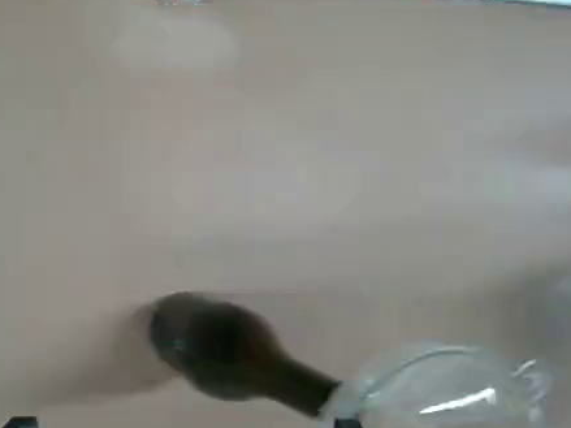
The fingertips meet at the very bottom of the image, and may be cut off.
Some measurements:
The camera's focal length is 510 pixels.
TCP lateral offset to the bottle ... right by 0.5 cm
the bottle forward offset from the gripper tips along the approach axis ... 25.6 cm
